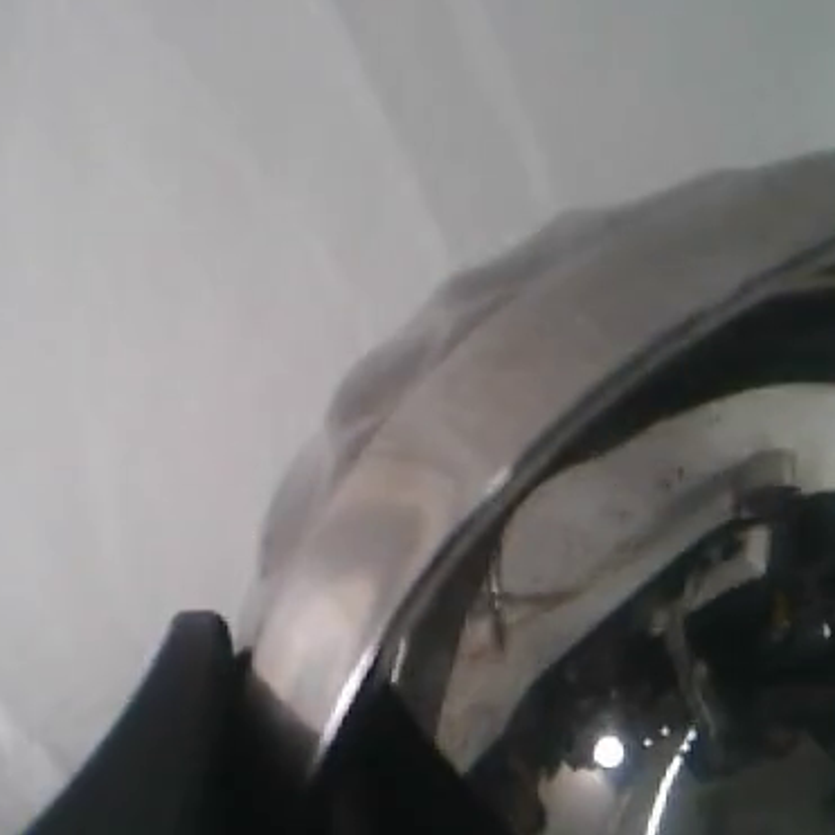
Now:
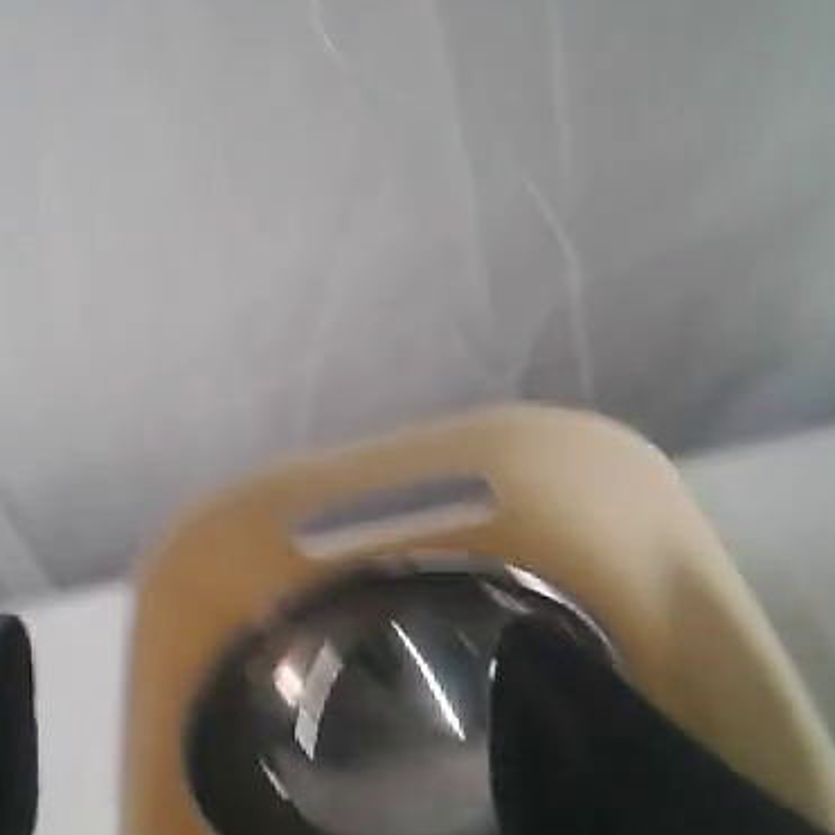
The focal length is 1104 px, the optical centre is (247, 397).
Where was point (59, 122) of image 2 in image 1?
[95, 394]
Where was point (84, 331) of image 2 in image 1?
[141, 604]
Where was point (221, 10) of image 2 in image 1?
[246, 270]
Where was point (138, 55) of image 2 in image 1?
[168, 321]
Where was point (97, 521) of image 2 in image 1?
hidden
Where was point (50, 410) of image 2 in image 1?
[114, 691]
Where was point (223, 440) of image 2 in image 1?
hidden
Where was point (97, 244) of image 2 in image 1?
[146, 512]
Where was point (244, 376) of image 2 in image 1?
hidden
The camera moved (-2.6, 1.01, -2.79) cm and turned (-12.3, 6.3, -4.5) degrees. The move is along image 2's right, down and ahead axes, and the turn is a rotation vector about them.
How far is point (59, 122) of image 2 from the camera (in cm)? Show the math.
In image 1: (95, 394)
Lens distortion: small
With the camera's turn undone = (95, 394) rotated by (12.3, -6.3, 4.5) degrees = (-27, 133)
Shift in x = -27 - 59 = -86 px
Pixels from centre = -27 - 247 = -274 px
Depth = (focal length * move right - pixels from centre * move ahead) / shift = (1104 * (-2.6) - (-274) * (-2.79)) / (-86) = (-2870.4 - 764.46) / (-86) = -3634.86 / (-86) = 42.3 cm
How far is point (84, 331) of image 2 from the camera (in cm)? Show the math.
In image 1: (141, 604)
Lens distortion: small
With the camera's turn undone = (141, 604) rotated by (12.3, -6.3, 4.5) degrees = (12, 352)
Shift in x = 12 - 84 = -72 px
Pixels from centre = 12 - 247 = -235 px
Depth = (focal length * move right - pixels from centre * move ahead) / shift = (1104 * (-2.6) - (-235) * (-2.79)) / (-72) = (-2870.4 - 655.65) / (-72) = -3526.05 / (-72) = 49.0 cm
